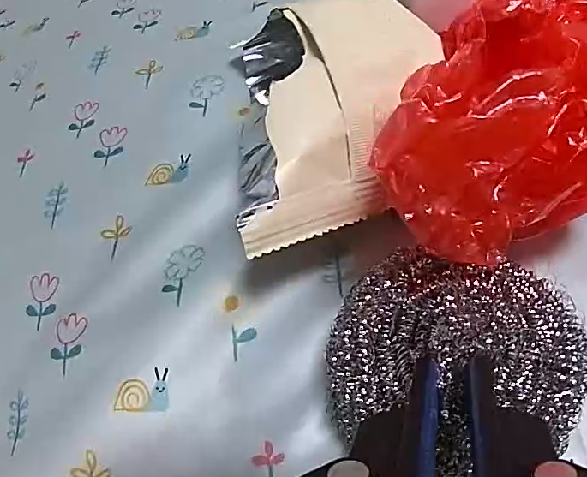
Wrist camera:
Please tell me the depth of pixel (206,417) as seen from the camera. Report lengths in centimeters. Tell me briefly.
Approximately 16.5 cm.
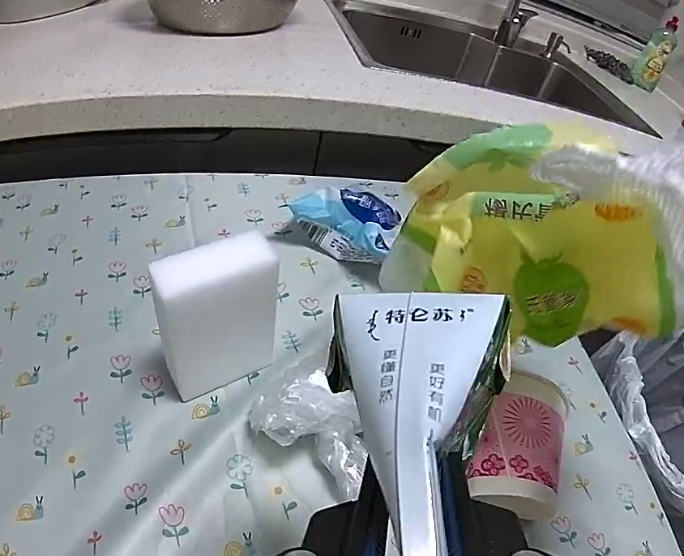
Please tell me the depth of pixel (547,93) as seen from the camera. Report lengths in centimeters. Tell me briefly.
Approximately 101.6 cm.
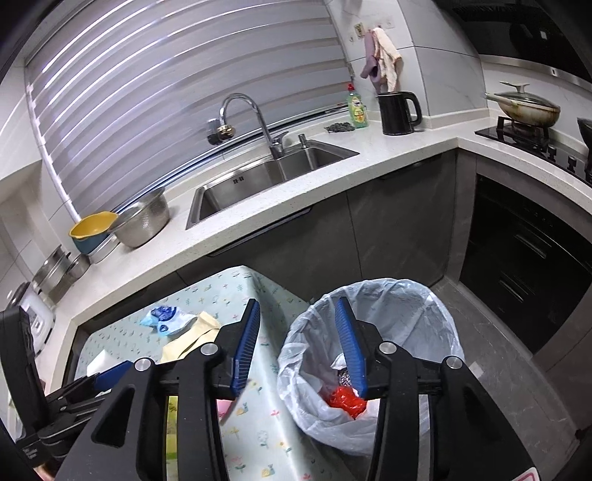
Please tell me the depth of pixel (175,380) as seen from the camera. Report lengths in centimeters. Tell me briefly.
Approximately 6.3 cm.
